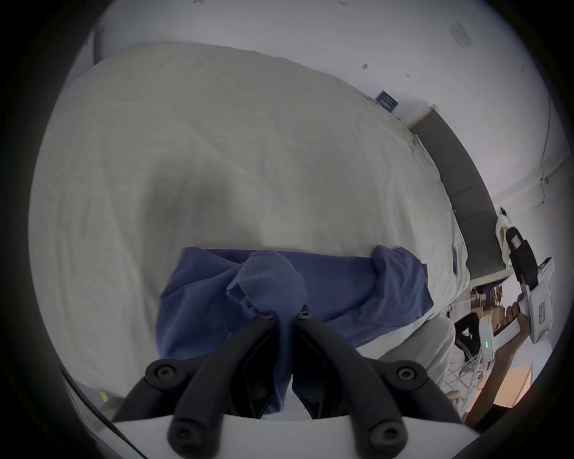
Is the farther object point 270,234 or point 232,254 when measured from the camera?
point 270,234

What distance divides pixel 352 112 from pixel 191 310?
718 mm

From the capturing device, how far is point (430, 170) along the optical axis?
701mm

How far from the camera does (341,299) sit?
219mm

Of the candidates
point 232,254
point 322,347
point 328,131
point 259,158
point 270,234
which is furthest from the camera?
point 328,131

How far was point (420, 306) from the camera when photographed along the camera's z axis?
0.255 metres

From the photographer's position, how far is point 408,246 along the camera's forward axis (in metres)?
0.373

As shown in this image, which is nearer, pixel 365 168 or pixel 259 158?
pixel 259 158

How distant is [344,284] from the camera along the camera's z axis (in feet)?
0.753

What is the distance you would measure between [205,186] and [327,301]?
0.226m

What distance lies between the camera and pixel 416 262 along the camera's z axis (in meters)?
0.290

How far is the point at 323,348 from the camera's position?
6.1 cm

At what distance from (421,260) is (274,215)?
451mm

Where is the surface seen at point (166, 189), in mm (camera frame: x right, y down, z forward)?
(-157, -53, 181)

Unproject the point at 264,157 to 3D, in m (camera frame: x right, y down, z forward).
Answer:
(-0.038, -0.119, 0.260)

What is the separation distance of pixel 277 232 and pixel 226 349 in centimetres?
17.8

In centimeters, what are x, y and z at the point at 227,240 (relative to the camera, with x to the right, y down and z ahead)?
(-7.3, 1.2, 19.8)

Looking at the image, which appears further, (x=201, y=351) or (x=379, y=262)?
(x=379, y=262)

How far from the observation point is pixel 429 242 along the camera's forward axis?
45.1 cm

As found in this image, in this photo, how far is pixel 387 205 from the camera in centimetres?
37.6

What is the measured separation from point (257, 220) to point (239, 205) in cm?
3.2

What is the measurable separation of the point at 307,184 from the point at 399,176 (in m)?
0.404

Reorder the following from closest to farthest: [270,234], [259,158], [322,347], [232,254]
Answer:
1. [322,347]
2. [232,254]
3. [270,234]
4. [259,158]
